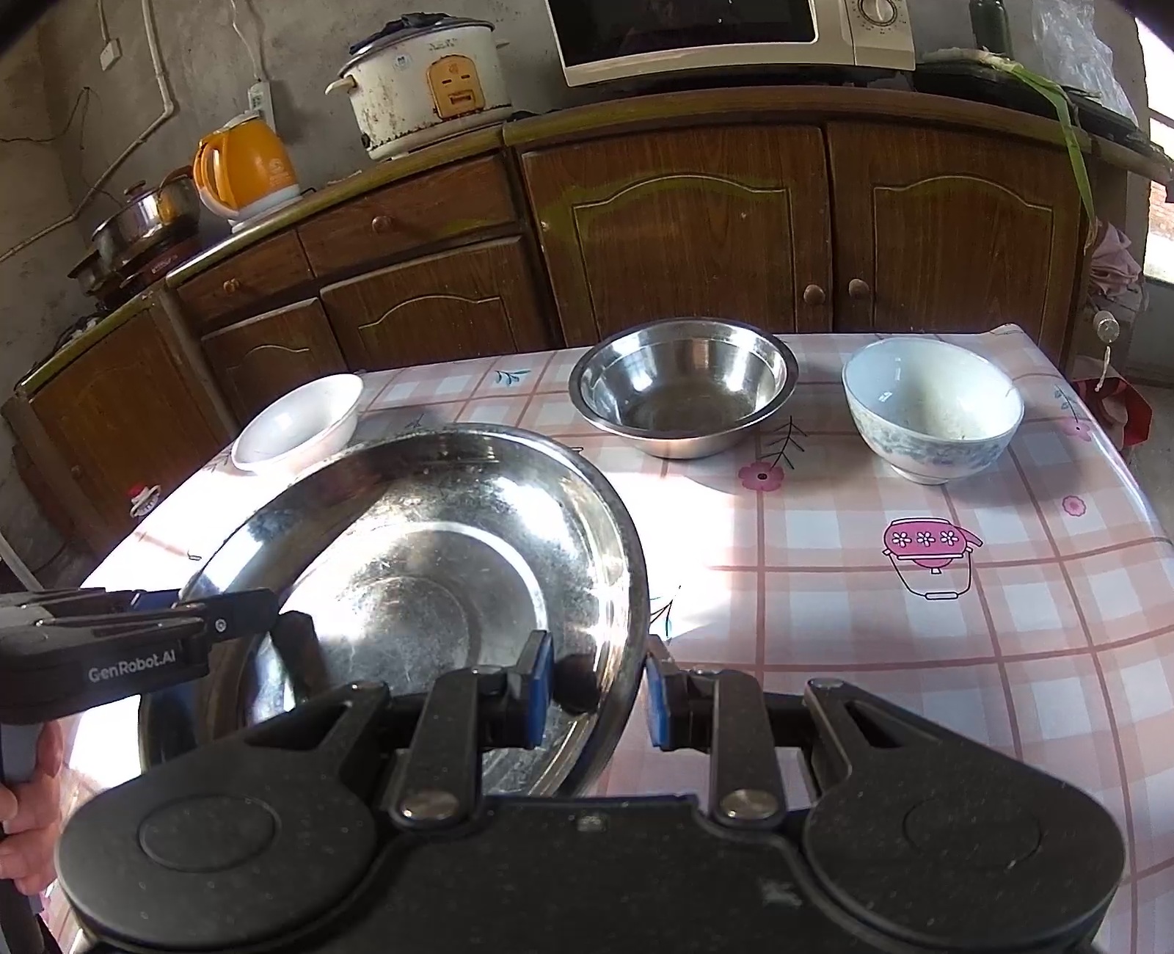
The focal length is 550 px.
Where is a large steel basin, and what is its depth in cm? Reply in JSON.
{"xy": [434, 579], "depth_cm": 20.5}
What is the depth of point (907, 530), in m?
0.304
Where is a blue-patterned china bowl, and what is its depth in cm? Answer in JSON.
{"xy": [933, 415], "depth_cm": 34.9}
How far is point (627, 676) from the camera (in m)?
0.124
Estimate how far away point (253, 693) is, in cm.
17.7
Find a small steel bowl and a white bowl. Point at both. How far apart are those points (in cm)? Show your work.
Small steel bowl: at (683, 386), depth ≈ 44.0 cm
White bowl: at (296, 420), depth ≈ 52.8 cm
Offset across the image ≈ 39.5 cm
Depth offset = 52.8 - 44.0 = 8.8 cm
Straight-line distance = √(offset across the image² + depth offset²) = √(39.5² + 8.8²) = 40.5 cm
